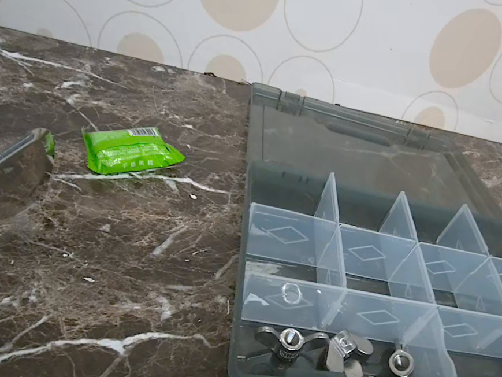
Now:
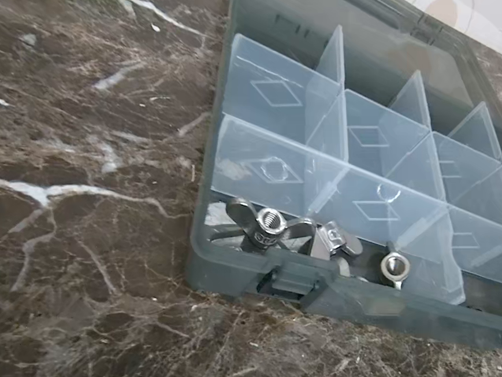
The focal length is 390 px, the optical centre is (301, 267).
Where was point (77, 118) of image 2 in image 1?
[141, 281]
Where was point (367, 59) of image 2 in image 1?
[358, 191]
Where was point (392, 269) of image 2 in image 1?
[399, 364]
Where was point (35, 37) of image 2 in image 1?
[110, 225]
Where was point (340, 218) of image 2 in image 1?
[350, 326]
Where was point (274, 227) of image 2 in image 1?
[294, 344]
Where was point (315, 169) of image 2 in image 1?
[322, 292]
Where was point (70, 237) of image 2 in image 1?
[140, 376]
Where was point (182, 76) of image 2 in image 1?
[215, 229]
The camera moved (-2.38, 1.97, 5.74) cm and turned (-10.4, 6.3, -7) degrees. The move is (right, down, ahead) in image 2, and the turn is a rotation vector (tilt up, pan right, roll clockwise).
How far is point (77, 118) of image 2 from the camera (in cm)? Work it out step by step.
Match in image 1: (141, 281)
Lens distortion: small, but non-square pixels can throw off triangulation
Estimated depth: about 22.4 cm
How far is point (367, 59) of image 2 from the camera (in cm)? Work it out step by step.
Match in image 1: (358, 191)
Lens distortion: small, but non-square pixels can throw off triangulation
Estimated depth: about 30.1 cm
